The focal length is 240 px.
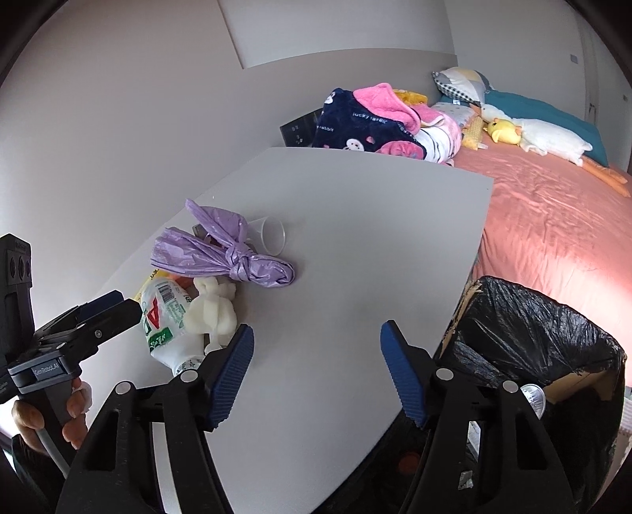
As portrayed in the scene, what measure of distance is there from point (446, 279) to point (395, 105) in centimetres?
46.7

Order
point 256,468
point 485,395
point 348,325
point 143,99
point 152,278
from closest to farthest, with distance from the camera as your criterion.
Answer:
point 485,395 → point 256,468 → point 348,325 → point 152,278 → point 143,99

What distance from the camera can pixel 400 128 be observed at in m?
0.458

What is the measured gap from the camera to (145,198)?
37.2 centimetres

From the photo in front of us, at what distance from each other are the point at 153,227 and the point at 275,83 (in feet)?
1.450

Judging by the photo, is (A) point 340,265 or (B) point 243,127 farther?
(B) point 243,127

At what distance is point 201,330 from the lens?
0.581 feet

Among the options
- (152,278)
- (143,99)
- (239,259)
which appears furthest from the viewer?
(143,99)

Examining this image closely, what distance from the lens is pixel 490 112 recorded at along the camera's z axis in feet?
3.108

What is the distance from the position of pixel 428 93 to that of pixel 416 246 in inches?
60.92

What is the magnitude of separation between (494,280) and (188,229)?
47.7 cm

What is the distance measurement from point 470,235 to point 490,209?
0.558 meters

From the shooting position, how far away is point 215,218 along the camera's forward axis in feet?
0.765

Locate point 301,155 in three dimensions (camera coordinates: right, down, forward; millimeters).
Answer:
(-30, -219, 448)

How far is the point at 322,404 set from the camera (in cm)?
15.0

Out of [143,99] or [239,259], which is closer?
[239,259]

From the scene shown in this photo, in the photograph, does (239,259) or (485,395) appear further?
(239,259)

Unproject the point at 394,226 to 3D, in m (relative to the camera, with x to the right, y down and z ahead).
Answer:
(0.084, -0.043, 0.249)

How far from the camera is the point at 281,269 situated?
0.219m

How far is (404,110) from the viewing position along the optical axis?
45.0 cm

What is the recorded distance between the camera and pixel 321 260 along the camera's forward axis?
9.54 inches

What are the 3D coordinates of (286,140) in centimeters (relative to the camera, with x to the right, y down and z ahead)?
(-7.8, -32.5, 56.7)

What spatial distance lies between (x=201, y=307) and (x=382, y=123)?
0.526 m
